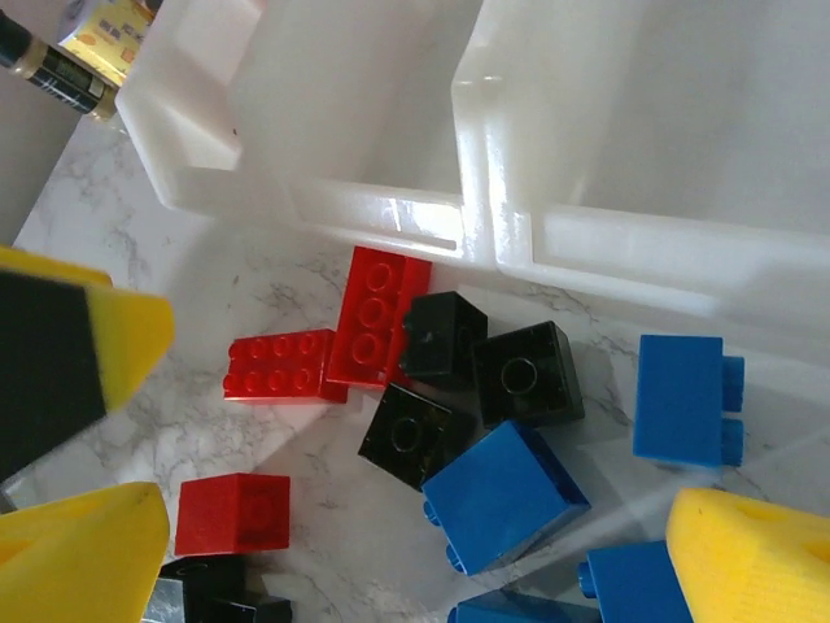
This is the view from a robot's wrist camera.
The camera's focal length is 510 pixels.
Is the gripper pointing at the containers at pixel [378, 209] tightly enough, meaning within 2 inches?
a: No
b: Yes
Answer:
b
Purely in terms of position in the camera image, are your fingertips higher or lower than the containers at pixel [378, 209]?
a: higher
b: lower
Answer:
b
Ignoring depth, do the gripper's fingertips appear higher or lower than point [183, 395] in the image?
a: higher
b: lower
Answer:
b
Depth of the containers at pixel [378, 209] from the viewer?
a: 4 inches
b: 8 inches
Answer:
b
